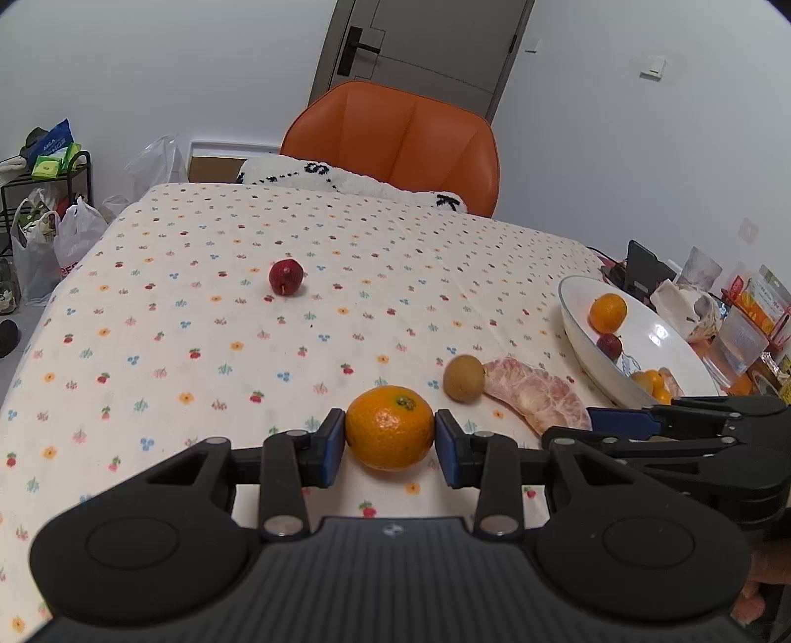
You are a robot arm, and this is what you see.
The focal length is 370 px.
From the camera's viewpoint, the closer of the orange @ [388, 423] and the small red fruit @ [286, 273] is the orange.
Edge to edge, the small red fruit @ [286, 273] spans 24 mm.
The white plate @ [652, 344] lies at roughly 337 mm from the camera.
